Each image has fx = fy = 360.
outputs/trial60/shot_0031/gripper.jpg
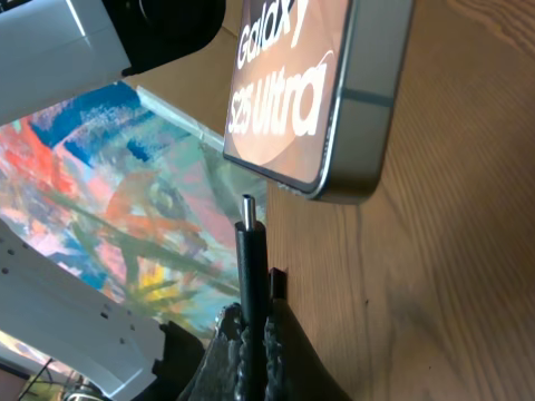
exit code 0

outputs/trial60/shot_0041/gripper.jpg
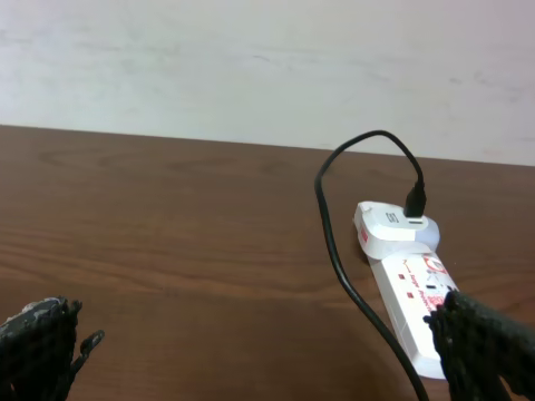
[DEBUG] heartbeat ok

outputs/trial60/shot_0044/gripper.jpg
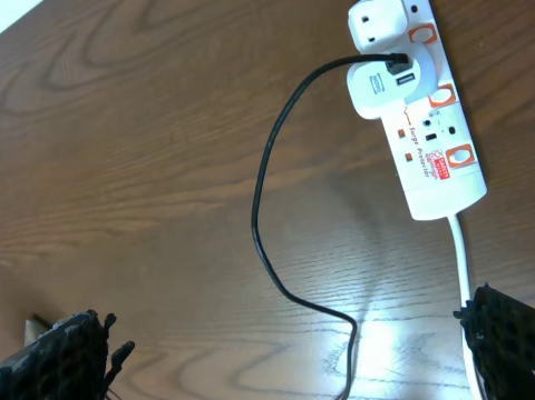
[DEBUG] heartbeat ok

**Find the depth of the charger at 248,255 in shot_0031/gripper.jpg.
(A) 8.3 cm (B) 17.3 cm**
(A)

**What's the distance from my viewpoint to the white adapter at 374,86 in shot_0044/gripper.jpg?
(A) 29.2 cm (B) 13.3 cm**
(A)

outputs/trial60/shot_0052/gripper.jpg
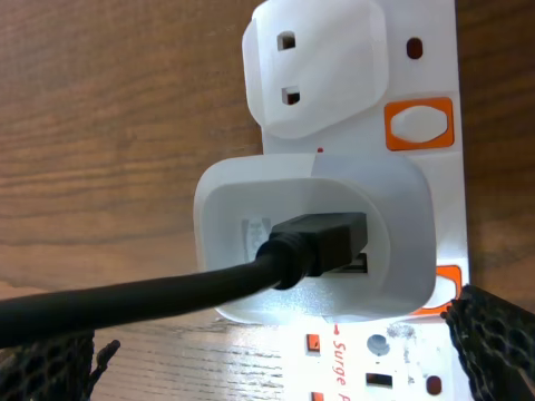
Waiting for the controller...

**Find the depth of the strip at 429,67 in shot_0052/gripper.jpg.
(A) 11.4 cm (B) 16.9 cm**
(A)

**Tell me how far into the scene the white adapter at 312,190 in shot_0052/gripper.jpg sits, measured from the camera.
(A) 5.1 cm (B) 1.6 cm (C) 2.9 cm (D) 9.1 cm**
(D)

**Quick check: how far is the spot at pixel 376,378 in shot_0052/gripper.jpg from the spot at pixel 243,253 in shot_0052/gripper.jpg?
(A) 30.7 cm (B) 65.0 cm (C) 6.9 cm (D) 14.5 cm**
(C)

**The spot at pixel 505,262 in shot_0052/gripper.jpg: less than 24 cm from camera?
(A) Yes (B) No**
(A)

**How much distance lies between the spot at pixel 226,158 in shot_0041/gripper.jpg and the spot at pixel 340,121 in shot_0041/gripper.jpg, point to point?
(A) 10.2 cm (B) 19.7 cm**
(B)

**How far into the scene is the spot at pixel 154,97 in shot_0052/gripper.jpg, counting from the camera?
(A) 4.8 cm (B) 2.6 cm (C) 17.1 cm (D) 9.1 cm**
(C)

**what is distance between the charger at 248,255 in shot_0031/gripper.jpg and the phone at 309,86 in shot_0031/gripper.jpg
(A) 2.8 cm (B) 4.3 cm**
(B)

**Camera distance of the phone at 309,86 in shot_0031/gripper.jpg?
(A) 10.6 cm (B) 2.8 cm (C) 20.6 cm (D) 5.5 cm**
(D)

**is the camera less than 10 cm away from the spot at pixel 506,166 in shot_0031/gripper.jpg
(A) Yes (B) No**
(B)

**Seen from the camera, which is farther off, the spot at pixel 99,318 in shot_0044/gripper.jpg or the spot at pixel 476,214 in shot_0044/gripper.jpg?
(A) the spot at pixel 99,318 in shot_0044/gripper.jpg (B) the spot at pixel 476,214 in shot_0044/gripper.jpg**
(A)

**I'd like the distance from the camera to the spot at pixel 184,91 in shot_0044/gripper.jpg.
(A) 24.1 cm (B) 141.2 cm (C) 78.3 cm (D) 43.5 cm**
(D)

